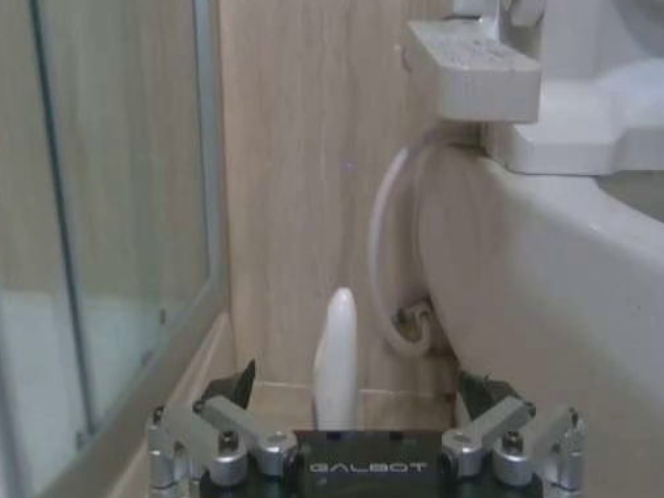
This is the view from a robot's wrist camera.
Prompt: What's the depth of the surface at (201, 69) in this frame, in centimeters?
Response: 72.2

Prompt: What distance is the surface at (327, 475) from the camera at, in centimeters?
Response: 11.6

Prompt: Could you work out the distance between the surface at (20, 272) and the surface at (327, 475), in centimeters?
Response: 38.1

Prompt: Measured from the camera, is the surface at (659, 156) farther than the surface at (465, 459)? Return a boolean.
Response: true

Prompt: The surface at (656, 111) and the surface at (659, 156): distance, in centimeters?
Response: 2.8

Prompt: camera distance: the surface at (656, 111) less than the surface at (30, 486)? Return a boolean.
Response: true

